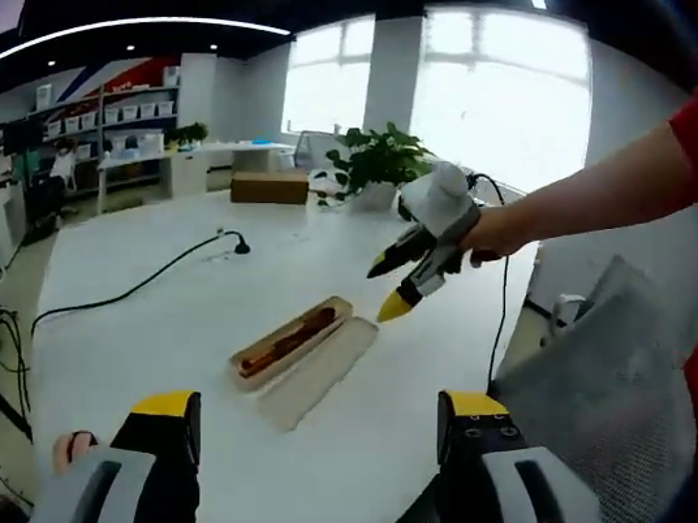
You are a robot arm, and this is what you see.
### Report the depth value at the spot at pixel (250, 232). I need it in m. Return JSON.
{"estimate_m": 0.75}

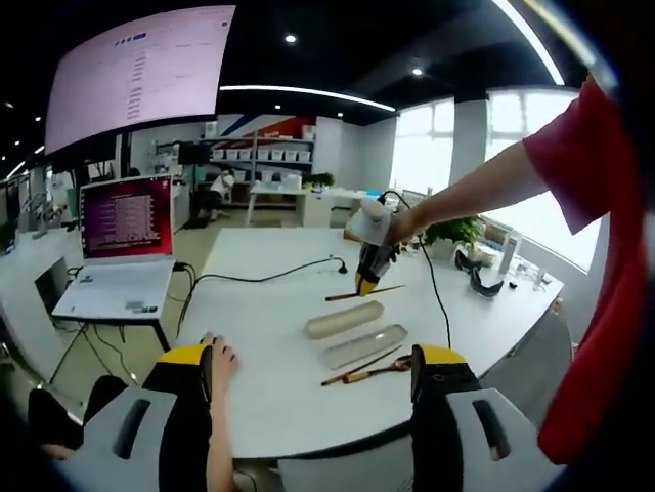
### Report the depth value at the spot at pixel (384, 84). I need it in m. Return JSON.
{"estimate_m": 3.20}

